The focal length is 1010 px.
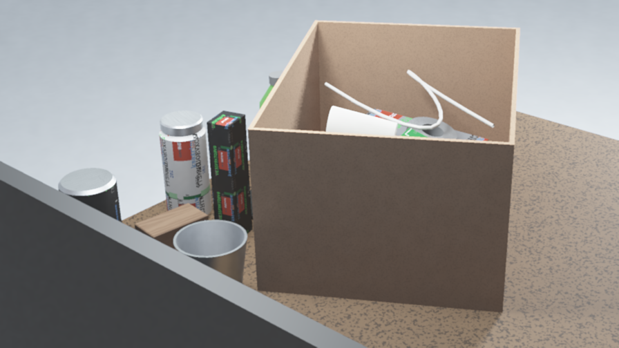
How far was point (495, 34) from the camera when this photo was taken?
1.450m

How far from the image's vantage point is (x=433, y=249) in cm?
117.3

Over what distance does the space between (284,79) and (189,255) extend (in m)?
0.279

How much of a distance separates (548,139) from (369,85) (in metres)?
0.319

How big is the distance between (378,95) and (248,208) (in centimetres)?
30.0

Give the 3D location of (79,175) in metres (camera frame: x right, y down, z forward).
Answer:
(-0.299, 0.001, 1.305)

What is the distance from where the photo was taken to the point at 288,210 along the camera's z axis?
1189 millimetres

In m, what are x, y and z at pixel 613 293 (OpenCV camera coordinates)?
(0.369, 0.146, 1.222)

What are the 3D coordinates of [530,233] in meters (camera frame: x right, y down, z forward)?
(0.299, 0.081, 1.356)

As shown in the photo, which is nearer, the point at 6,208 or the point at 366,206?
the point at 6,208

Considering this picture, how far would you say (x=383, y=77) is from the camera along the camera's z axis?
1514 millimetres

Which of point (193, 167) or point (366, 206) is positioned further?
point (193, 167)

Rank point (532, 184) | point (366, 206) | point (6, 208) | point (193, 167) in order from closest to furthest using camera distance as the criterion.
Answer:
point (6, 208)
point (366, 206)
point (193, 167)
point (532, 184)

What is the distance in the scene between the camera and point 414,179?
1137 mm

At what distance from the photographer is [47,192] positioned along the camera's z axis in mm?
820

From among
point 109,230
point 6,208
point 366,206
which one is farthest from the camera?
point 366,206

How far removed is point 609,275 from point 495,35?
394 millimetres

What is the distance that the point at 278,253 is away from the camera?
121.9cm

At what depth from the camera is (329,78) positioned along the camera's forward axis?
5.025 ft

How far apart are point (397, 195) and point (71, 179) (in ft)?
1.416

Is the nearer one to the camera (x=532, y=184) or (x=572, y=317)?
(x=572, y=317)

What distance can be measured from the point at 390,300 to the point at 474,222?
151 mm

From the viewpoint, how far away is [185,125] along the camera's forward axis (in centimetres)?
134.6
